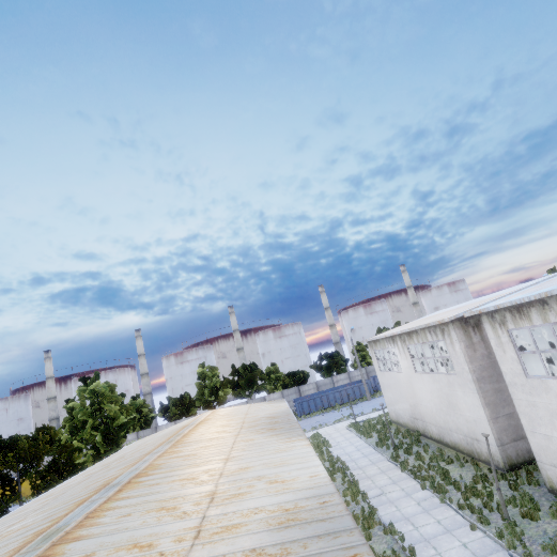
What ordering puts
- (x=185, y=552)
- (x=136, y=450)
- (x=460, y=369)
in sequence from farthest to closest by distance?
1. (x=136, y=450)
2. (x=460, y=369)
3. (x=185, y=552)

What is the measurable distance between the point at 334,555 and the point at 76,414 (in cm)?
3362

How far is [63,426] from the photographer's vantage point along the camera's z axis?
55.5 m

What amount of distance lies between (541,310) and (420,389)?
13782 mm

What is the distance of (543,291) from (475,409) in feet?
30.2

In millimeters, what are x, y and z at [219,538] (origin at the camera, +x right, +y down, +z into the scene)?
(-1088, 4926, 6478)

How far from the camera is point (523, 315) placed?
13205 millimetres

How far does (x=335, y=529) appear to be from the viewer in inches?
239

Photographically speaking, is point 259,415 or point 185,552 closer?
point 185,552

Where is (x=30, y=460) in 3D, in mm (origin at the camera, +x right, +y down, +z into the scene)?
(-16839, 12493, 24106)

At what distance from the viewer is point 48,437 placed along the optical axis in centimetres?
2377

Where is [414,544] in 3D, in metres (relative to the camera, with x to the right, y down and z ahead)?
(5.42, 10.60, 13.24)

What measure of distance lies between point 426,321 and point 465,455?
8.48 metres

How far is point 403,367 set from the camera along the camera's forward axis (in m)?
26.4

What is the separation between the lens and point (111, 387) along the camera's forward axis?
33.6m

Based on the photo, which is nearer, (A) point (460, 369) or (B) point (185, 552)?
(B) point (185, 552)

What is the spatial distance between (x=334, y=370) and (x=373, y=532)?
150 ft

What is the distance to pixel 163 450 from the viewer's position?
15651mm

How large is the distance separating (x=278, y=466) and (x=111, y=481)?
6219mm

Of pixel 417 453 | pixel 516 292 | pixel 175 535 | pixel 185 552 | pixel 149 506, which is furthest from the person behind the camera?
pixel 417 453

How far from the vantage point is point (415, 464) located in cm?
2092

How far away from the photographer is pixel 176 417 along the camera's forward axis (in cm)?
5908

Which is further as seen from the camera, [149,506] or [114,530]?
[149,506]
